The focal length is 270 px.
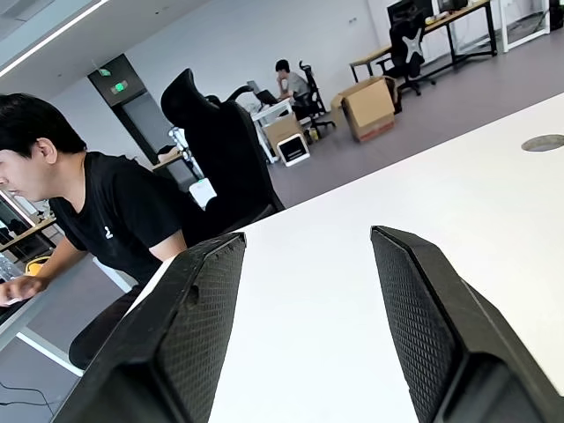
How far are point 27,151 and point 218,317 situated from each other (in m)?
1.01

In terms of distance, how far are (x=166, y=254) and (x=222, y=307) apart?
86.8 centimetres

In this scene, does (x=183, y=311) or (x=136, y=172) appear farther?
(x=136, y=172)

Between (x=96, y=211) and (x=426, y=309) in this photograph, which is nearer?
(x=426, y=309)

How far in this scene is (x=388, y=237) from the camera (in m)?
0.08

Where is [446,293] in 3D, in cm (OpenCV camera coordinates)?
(3.4, 1.5, 5.9)

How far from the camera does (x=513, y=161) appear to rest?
1.262ft

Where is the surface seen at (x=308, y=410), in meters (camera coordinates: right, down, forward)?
(0.016, 0.157, 0.229)

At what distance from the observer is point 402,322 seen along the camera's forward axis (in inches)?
2.95

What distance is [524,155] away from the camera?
1.263 ft

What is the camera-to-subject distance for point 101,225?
840mm

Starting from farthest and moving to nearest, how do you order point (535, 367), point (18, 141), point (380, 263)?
point (18, 141) → point (380, 263) → point (535, 367)

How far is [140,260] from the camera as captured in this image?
0.90m

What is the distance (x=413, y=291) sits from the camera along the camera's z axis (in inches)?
2.62

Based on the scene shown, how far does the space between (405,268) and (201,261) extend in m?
0.05

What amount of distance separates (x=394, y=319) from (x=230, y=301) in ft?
0.17

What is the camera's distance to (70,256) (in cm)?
102.4

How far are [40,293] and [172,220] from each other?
66.4 cm

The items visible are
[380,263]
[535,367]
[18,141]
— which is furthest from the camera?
[18,141]

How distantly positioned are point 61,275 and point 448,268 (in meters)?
1.35

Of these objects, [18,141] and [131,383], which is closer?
[131,383]

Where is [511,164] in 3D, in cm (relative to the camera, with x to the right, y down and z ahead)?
(31.8, -9.0, 38.3)

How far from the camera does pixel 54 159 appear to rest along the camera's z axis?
2.584 ft
